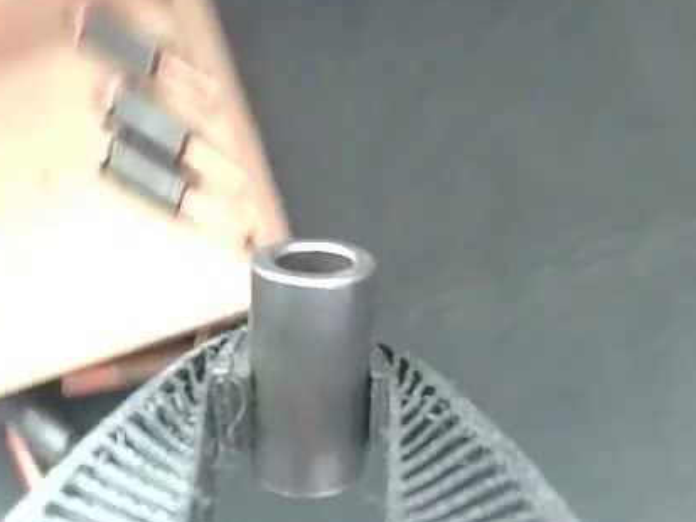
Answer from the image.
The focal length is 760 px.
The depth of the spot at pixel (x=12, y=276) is 12.9in.
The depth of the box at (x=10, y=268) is 12.9in.
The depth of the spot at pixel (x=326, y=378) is 4.6in.
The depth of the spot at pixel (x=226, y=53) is 12.7in.
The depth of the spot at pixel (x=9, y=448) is 13.0in.
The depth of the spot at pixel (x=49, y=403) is 12.6in.
